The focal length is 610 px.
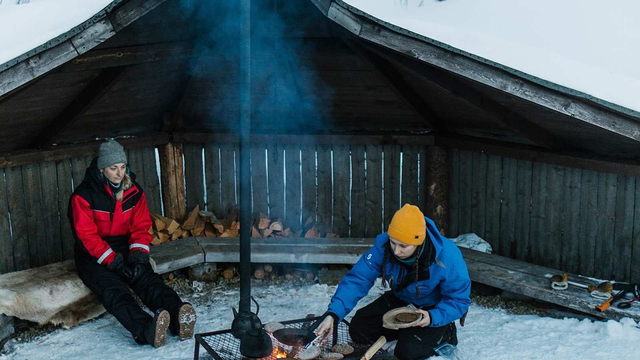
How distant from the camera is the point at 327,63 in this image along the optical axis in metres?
5.88

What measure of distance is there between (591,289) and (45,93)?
4.89 m

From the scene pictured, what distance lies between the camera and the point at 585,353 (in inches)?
182

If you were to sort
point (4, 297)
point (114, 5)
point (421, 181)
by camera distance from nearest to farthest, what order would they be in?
point (114, 5) < point (4, 297) < point (421, 181)

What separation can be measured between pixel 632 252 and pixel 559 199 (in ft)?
2.65

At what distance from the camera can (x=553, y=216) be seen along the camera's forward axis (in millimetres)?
5914

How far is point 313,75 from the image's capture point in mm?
6137

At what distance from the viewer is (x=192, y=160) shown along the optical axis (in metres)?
7.21

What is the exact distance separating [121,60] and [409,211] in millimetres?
2785

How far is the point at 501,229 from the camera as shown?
645cm

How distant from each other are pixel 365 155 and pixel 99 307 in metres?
3.29

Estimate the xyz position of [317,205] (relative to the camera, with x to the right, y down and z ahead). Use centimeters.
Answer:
(-4, 30, 718)

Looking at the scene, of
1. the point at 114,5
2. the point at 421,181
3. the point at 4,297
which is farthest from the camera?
the point at 421,181

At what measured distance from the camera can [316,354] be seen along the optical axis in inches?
149

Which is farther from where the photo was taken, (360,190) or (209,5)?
(360,190)

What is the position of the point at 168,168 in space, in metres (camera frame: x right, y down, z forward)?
(-1.77, -0.13, 7.07)

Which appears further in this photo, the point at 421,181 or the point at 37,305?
the point at 421,181

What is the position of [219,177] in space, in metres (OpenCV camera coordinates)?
(-1.19, -0.03, 7.22)

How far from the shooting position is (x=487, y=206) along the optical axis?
21.5ft

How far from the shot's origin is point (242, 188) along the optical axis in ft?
13.5

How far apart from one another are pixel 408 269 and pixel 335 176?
3.04 meters

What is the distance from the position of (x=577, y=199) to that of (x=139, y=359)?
13.5 feet

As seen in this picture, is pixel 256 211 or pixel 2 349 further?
pixel 256 211
